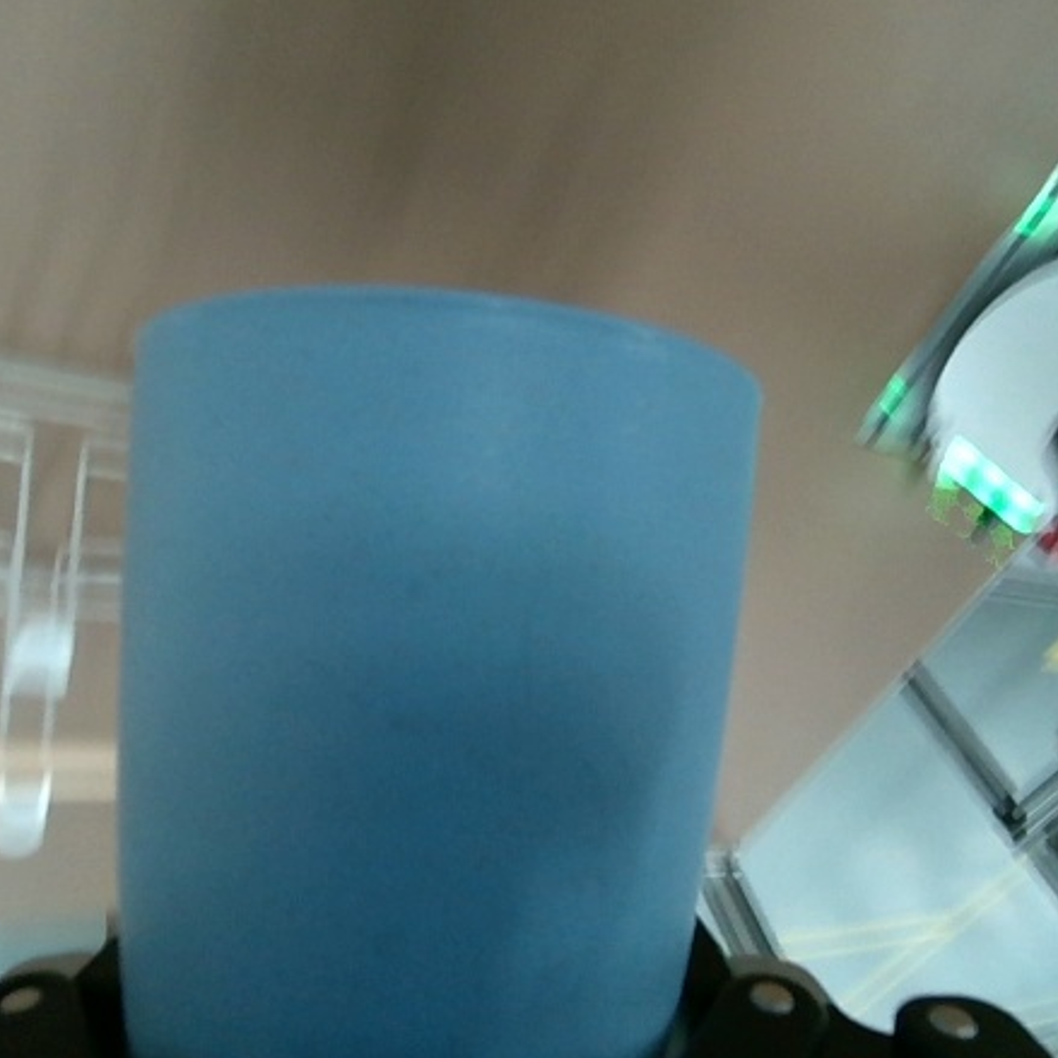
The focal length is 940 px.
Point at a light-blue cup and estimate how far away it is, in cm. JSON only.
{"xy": [435, 690], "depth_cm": 8.6}
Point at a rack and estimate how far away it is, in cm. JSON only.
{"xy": [13, 533], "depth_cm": 47.8}
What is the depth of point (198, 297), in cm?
42.5
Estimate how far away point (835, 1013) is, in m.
0.108
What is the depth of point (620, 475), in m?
0.089
